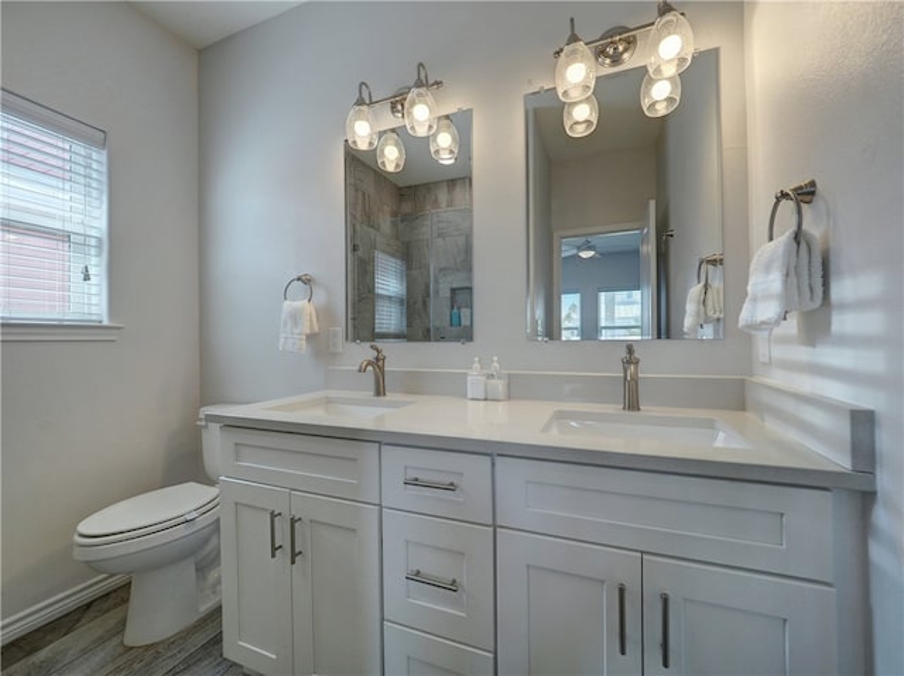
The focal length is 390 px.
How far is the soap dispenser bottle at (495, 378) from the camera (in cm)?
143.7
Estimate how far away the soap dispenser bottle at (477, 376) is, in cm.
144.9
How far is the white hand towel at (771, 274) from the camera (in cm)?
81.6
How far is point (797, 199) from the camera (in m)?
0.84
